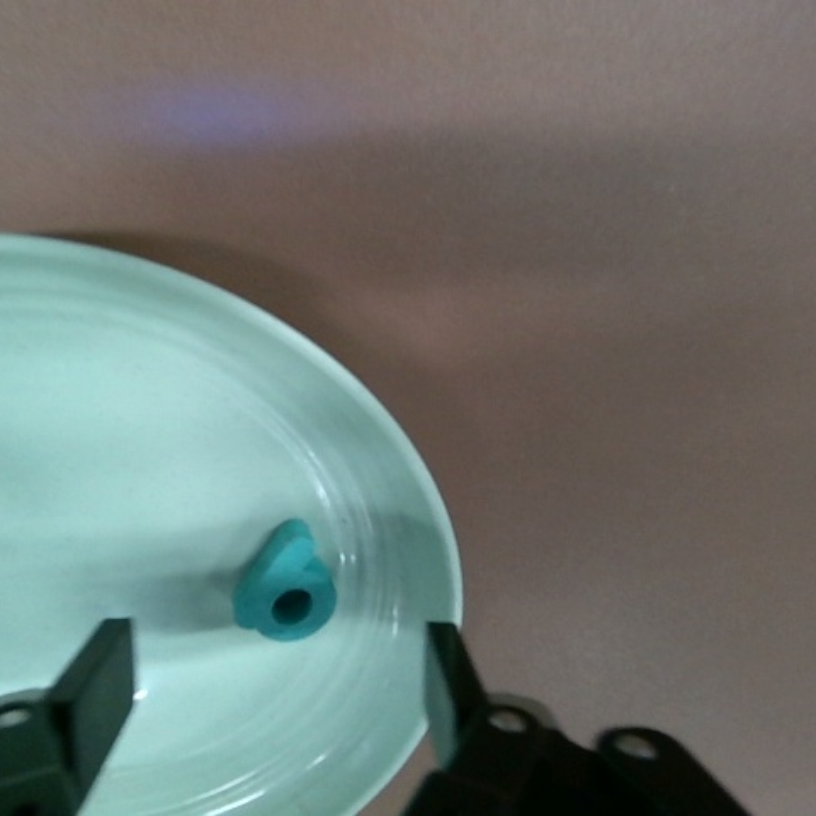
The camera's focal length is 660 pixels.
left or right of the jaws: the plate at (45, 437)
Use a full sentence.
Relative to the gripper, the plate is on the left.

